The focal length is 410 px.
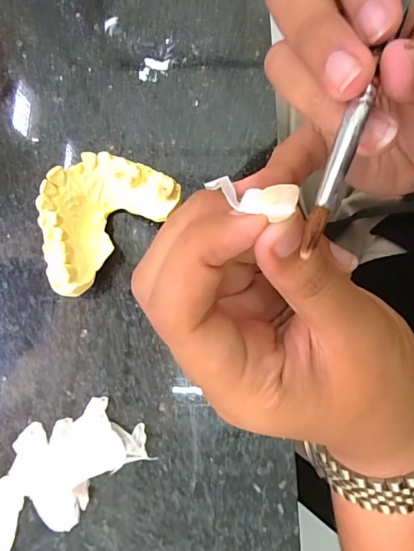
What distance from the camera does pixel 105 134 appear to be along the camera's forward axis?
0.208 metres

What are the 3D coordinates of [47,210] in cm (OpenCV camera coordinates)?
(-7.2, -3.0, 17.7)

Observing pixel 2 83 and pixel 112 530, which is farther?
pixel 2 83

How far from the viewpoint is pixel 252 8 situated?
8.50 inches

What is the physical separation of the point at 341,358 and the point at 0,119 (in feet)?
0.671

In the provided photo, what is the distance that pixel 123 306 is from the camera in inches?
7.79

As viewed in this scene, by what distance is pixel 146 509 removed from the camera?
190mm

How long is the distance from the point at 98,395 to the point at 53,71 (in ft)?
0.565

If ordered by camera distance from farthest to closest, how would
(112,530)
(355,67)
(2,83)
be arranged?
(2,83)
(112,530)
(355,67)

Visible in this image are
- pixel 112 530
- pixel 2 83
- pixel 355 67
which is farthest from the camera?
pixel 2 83

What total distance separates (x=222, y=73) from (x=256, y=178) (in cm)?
12.1

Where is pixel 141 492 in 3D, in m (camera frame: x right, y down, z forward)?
(-0.028, 0.090, 0.191)

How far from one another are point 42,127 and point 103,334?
0.115 m

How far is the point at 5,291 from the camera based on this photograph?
20.0 cm

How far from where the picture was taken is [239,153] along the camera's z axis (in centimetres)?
20.7

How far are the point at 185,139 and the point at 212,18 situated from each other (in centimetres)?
7.9

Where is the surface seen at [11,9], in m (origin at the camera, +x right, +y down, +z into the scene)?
(-0.117, -0.158, 0.215)

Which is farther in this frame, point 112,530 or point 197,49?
point 197,49

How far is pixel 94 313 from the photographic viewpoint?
198 mm

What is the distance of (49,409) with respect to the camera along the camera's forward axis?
0.194m

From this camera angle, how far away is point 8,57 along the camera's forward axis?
0.212 metres

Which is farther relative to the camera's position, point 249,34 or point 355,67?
point 249,34

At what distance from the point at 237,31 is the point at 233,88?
0.122 ft
